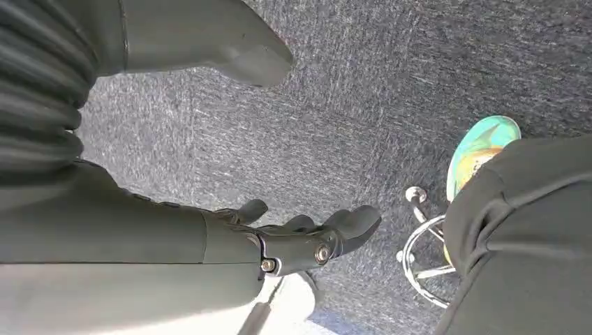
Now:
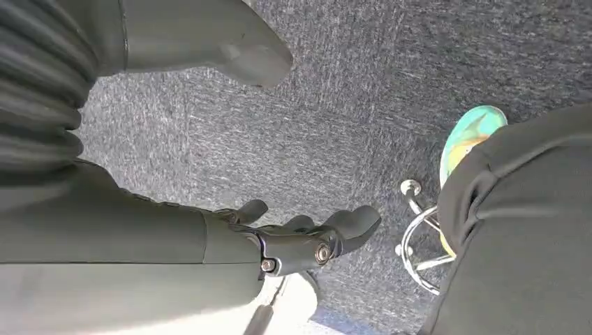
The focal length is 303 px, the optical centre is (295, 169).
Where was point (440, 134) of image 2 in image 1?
[450, 142]
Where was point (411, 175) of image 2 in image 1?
[417, 182]
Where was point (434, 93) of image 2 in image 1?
[446, 99]
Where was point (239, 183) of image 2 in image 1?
[242, 180]
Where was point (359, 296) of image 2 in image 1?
[357, 299]
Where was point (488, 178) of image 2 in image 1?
[501, 206]
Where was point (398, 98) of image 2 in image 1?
[408, 103]
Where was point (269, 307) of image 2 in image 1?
[267, 305]
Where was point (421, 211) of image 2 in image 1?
[425, 219]
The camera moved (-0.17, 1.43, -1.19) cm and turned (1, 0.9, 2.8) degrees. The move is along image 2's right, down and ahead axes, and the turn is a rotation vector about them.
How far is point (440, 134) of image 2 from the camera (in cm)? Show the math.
Match in image 1: (450, 142)
Lens distortion: small
Without the rotation = (450, 142) rotated by (-1, -0.9, -2.8) degrees = (442, 140)
Disparity in y = 140 - 134 = 6 px, too small to triangulate
Estimated depth ≈ 63.9 cm
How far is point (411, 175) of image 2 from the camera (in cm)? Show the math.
Match in image 1: (417, 182)
Lens distortion: small
Without the rotation = (417, 182) rotated by (-1, -0.9, -2.8) degrees = (412, 181)
Disparity in y = 181 - 175 = 6 px, too small to triangulate
Estimated depth ≈ 70.9 cm
